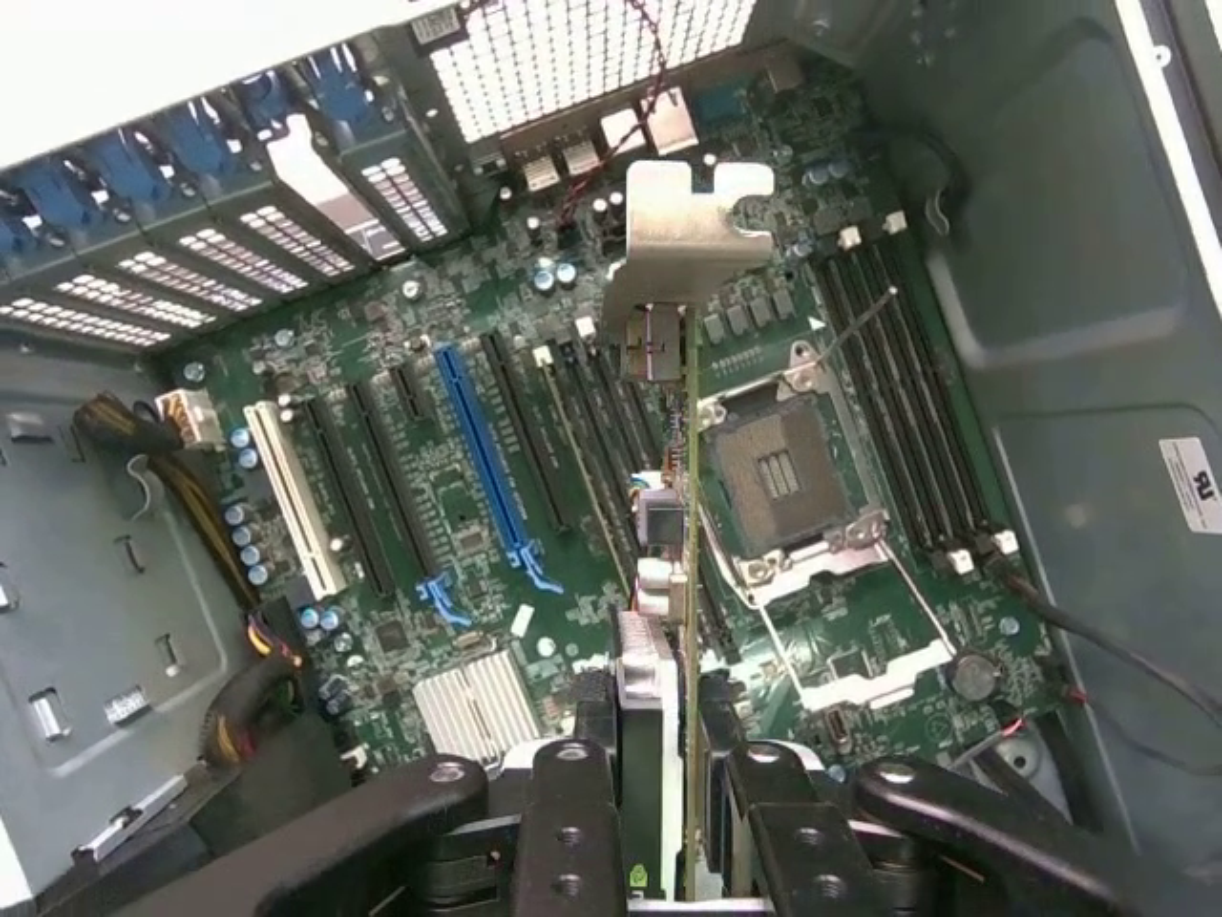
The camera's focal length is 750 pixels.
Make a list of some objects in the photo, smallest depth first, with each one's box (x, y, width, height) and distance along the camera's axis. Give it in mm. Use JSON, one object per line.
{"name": "black cable bundle", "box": [74, 392, 186, 219], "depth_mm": 255}
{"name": "black RAM slot", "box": [390, 363, 43, 57], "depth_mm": 314}
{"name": "black RAM slot", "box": [348, 382, 93, 197], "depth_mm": 315}
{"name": "black RAM slot", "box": [479, 331, 92, 200], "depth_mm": 315}
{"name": "black RAM slot", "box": [304, 399, 91, 199], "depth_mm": 316}
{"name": "blue expansion slot", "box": [435, 346, 128, 248], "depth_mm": 317}
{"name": "silver heatsink", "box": [412, 650, 130, 114], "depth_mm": 321}
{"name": "black RAM slot", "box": [586, 346, 69, 124], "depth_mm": 324}
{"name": "black RAM slot", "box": [819, 262, 117, 288], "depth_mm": 324}
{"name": "black RAM slot", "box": [874, 237, 115, 290], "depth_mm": 325}
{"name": "black RAM slot", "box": [853, 246, 130, 297], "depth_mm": 326}
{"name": "metal CPU socket", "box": [705, 395, 150, 161], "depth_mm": 327}
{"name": "black RAM slot", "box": [840, 254, 124, 294], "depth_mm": 327}

